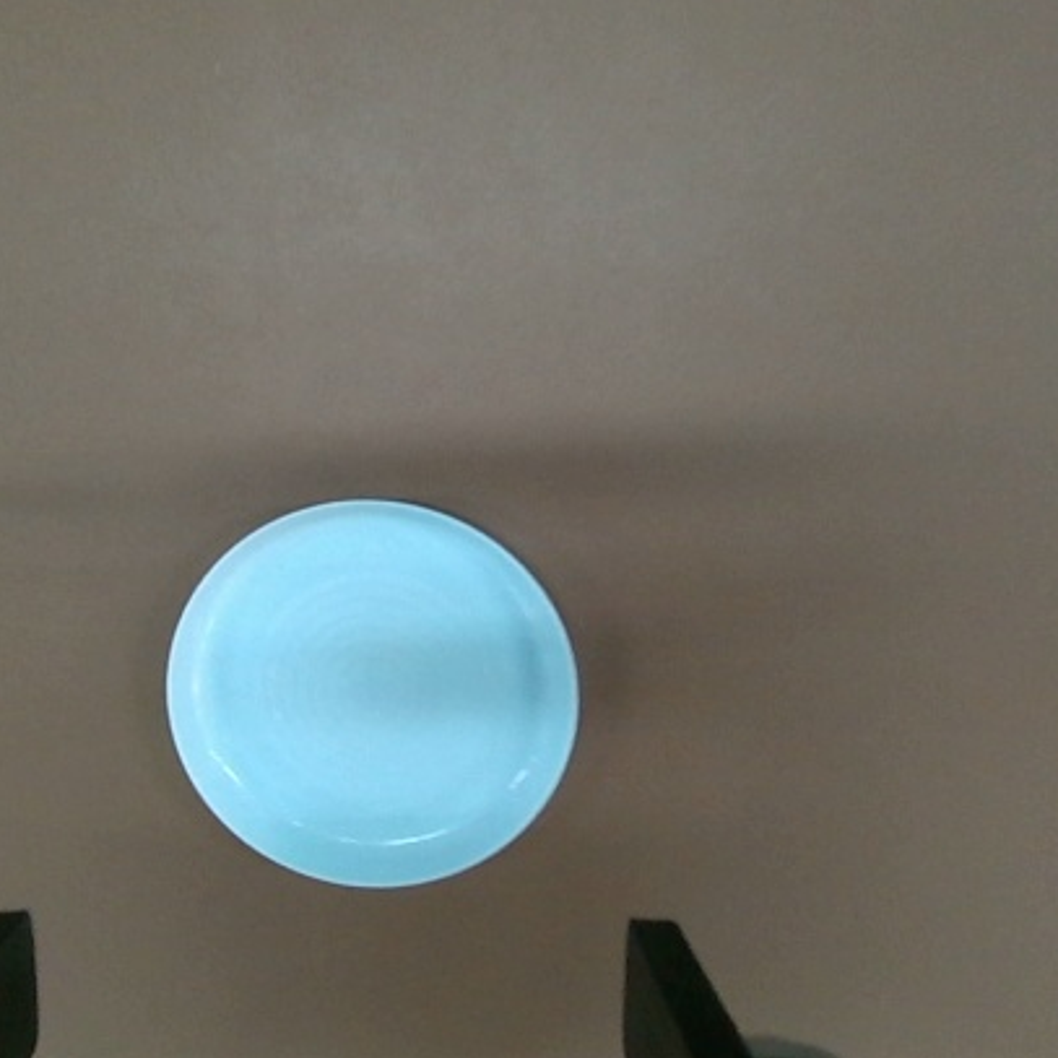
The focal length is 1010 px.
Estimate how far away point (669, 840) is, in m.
0.48
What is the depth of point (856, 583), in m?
0.44
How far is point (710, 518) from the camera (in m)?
0.44
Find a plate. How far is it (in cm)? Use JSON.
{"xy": [370, 692], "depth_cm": 46.7}
